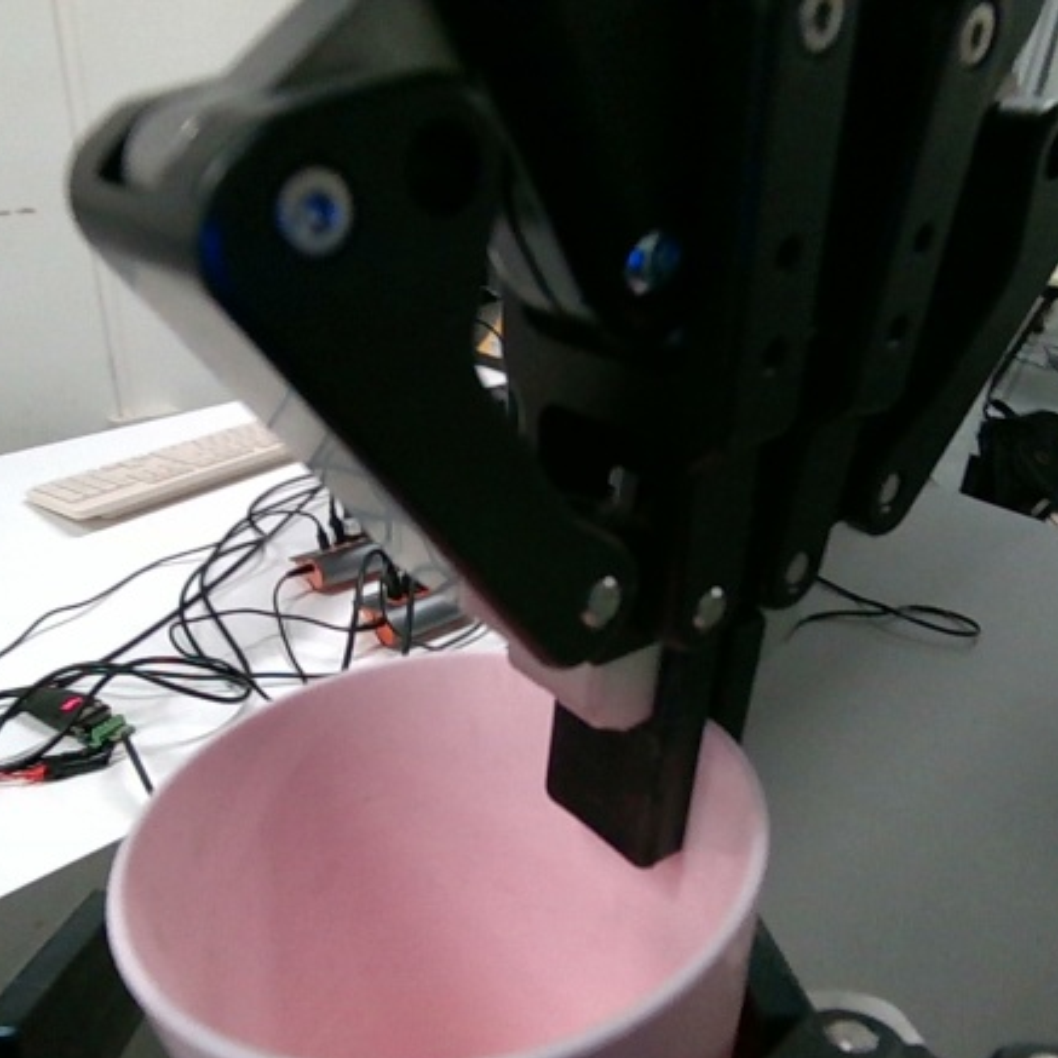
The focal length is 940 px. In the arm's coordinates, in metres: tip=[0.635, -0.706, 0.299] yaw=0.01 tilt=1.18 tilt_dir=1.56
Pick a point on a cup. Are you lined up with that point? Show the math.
Cup: at (424, 935)
Going straight down, the gripper lands at: (418, 1022)
Error right in the picture ≈ 0.001 m
Error up in the picture ≈ 0.008 m
Picture right, in the arm's axes = (cos(yaw), sin(yaw)) = (cos(0.01), sin(0.01)) = (1.000, 0.010)
Picture up, in the arm's axes = (-sin(yaw), cos(yaw)) = (-0.010, 1.000)
Move = error right * picture right + error up * picture up = 0.001 * (1.000, 0.010) + 0.008 * (-0.010, 1.000) = (0.001, 0.008) m
Goal = tip + move = (0.635, -0.706) + (0.001, 0.008) = (0.636, -0.698) m
Length of the move = sqrt(0.001^2 + 0.008^2) = 0.008 m
Lined up (within 0.02 m)? 0.008 < 0.02, so yes
